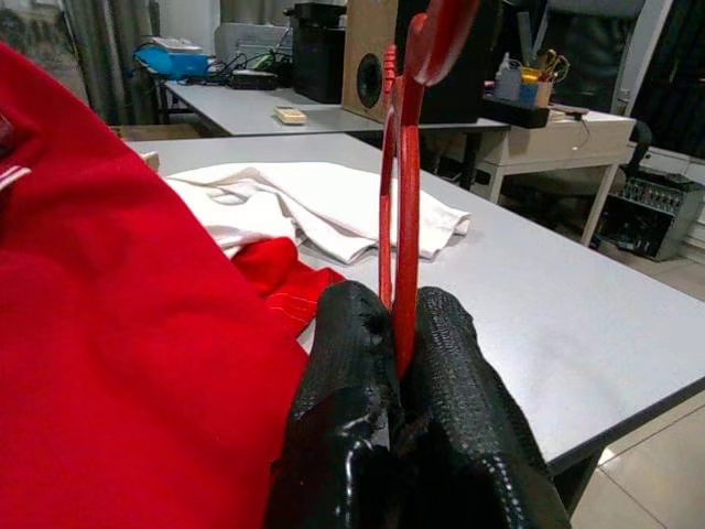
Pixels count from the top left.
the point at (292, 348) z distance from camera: 21 centimeters
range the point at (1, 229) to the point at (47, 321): 7 centimeters
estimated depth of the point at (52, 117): 25 centimeters
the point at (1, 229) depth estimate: 22 centimeters
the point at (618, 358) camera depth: 29 centimeters
